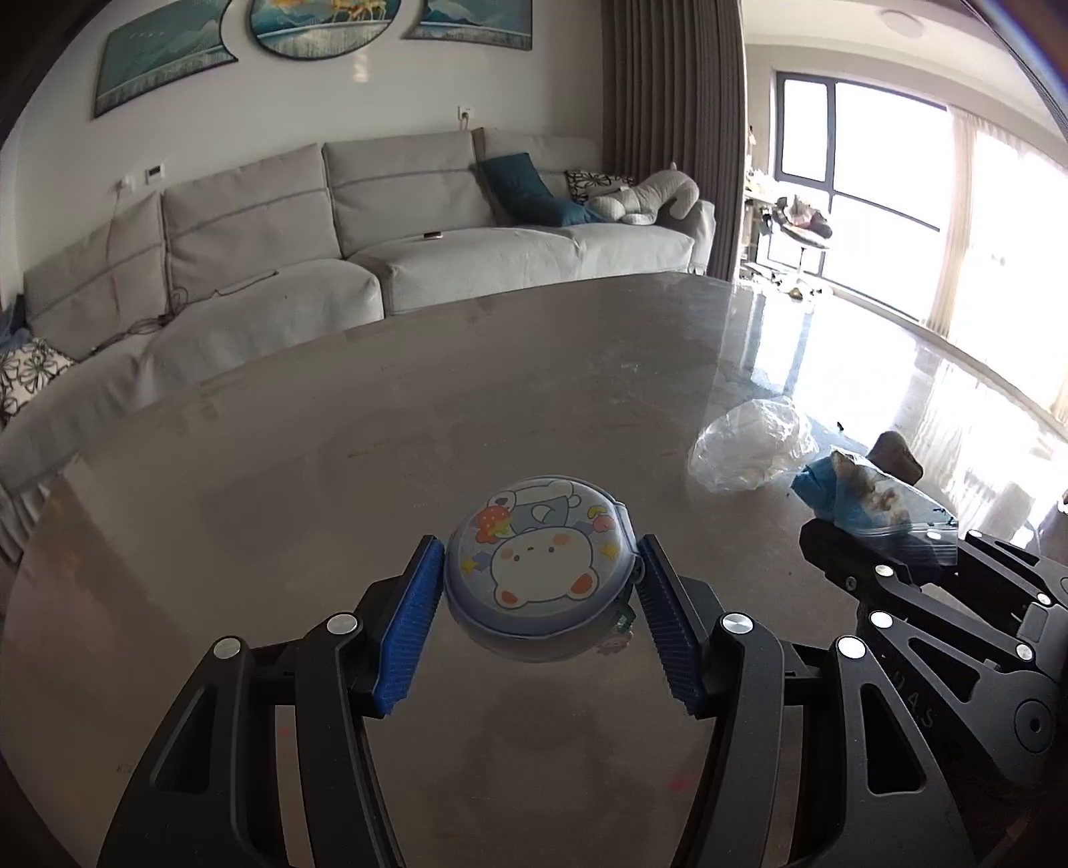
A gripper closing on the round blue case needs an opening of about 5 centimeters.
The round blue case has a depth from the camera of 10 centimeters.
